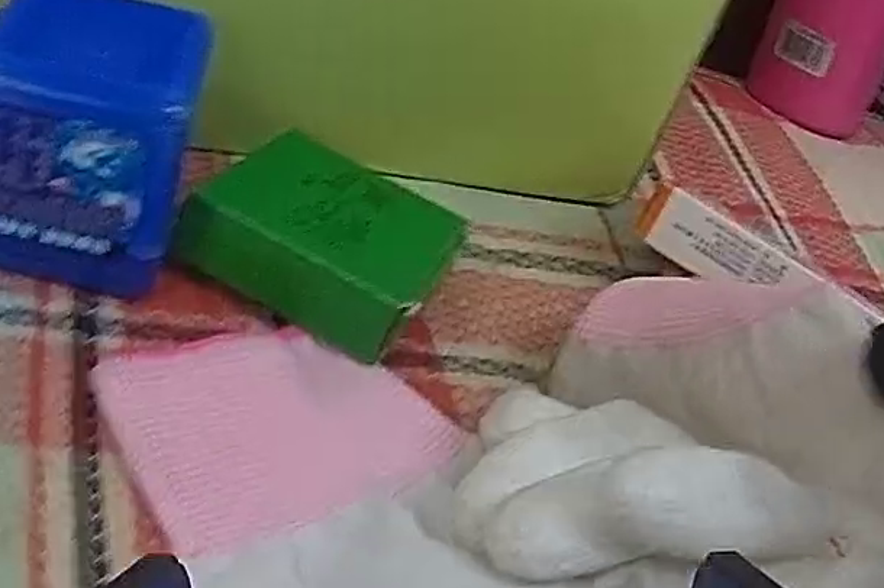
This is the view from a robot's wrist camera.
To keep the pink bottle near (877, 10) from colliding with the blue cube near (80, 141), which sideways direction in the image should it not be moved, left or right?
left

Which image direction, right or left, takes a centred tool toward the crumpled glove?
right

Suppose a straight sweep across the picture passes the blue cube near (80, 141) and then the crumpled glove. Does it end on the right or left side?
right

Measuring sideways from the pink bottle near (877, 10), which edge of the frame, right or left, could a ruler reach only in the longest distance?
left

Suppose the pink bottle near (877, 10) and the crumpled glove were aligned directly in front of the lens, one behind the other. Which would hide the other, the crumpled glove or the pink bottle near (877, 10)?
the crumpled glove

